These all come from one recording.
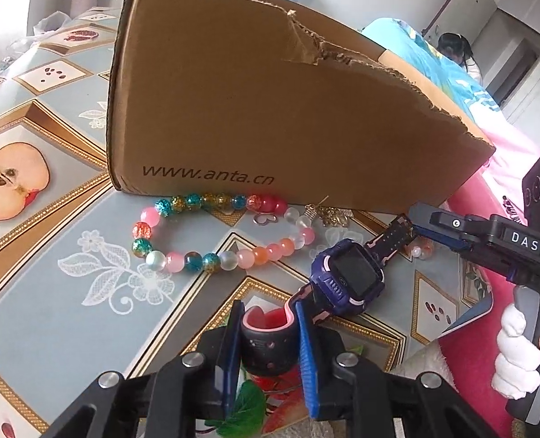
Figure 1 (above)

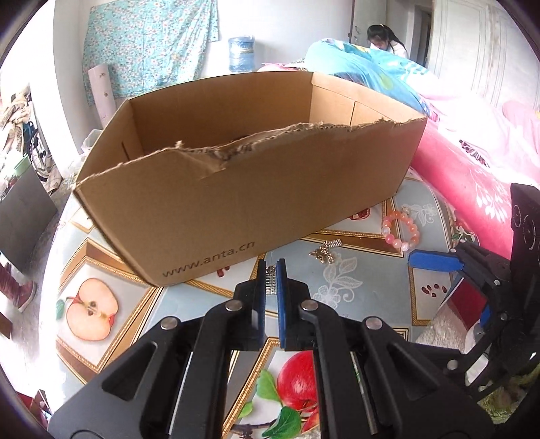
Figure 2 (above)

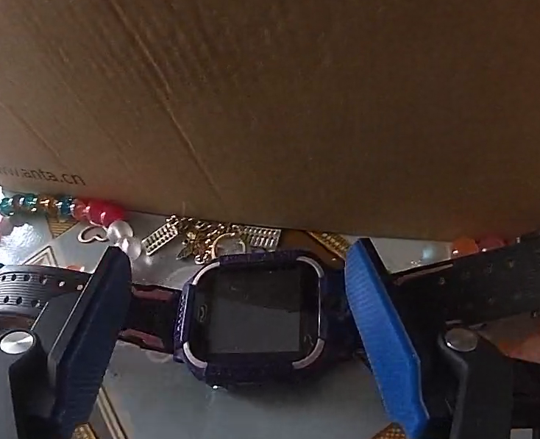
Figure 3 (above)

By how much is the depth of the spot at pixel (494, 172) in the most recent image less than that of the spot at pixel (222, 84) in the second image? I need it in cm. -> 14.6 centimetres
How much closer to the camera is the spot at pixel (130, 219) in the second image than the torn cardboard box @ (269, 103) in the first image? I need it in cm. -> 2.7 centimetres
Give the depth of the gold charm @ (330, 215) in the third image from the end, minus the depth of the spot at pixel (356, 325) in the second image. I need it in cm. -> 13.4 centimetres
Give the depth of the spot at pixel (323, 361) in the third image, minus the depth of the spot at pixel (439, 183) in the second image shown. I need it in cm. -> -15.5 centimetres
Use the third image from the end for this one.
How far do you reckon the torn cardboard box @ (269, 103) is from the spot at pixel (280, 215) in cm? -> 8.2 centimetres
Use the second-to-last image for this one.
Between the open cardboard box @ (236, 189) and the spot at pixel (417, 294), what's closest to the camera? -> The open cardboard box @ (236, 189)
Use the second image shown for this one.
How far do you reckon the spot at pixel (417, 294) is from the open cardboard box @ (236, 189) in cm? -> 18.3 centimetres
